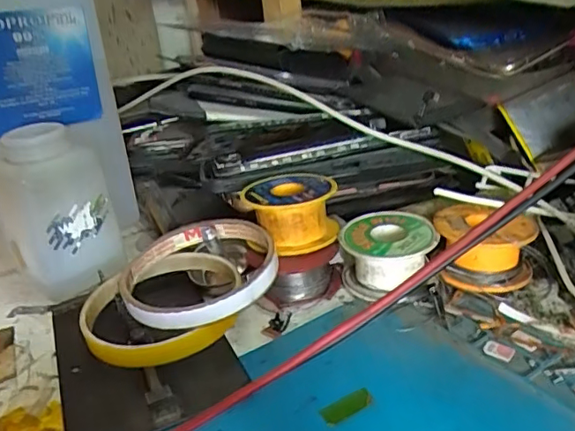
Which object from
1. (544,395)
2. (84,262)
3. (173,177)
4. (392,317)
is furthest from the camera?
(173,177)

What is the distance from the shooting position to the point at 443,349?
0.831ft

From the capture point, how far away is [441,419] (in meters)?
0.217

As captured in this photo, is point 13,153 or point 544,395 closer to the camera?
point 544,395

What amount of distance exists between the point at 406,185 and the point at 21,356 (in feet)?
0.816

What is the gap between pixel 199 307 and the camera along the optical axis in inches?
9.63

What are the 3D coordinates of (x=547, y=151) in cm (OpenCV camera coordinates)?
(17.3, -4.2, 36.3)

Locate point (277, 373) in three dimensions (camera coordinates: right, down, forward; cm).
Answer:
(-0.4, 5.8, 20.1)

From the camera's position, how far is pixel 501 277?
28.7cm

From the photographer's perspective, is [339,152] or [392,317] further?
[339,152]

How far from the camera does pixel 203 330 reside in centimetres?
25.0

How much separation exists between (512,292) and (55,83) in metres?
0.303

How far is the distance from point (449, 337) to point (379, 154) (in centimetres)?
13.0

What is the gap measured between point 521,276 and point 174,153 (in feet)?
0.866

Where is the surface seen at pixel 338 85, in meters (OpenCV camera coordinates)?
(0.037, -0.096, 0.403)

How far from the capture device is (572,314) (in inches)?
10.54

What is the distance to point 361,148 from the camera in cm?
34.3

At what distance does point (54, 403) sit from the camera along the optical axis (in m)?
0.247

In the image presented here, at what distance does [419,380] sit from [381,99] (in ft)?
0.652

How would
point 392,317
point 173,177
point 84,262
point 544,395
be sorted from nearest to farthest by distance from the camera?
point 544,395, point 392,317, point 84,262, point 173,177

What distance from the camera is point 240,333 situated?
284mm

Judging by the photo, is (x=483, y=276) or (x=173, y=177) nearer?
(x=483, y=276)
